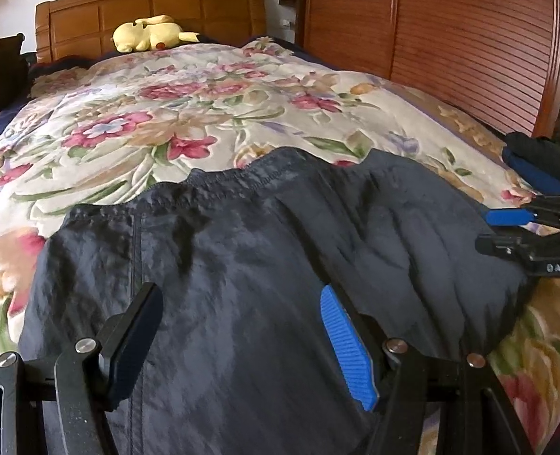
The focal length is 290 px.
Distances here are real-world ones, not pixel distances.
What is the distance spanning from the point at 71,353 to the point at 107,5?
1804 mm

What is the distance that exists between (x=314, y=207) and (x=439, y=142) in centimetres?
47.8

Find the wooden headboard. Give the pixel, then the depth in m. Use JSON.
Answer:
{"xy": [150, 12], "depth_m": 1.175}

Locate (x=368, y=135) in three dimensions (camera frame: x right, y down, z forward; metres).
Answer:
(0.187, -0.186, 0.562)

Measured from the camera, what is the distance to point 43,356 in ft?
0.405

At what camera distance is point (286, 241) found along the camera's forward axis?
0.748ft

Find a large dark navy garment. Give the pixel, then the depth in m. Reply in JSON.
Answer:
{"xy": [239, 267], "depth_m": 0.205}

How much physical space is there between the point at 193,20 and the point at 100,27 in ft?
1.772

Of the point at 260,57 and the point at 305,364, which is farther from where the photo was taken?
the point at 260,57

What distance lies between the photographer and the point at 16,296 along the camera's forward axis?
7.70 inches

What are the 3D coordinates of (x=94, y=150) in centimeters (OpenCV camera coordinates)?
(-33.7, -14.2, 44.1)

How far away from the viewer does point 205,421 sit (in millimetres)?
122

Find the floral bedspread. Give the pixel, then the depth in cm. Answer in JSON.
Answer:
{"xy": [154, 125], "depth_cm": 52.6}

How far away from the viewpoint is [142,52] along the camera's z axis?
3.750 feet

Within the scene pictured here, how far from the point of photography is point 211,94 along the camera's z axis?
726mm

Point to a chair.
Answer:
(5,69)

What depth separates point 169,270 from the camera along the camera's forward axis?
0.205 metres

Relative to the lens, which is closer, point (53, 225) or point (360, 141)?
point (53, 225)

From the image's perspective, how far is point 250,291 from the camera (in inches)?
7.44

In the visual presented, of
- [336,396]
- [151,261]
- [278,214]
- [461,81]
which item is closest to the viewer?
[336,396]

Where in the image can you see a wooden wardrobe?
(461, 17)

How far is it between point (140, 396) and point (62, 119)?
76.8 centimetres
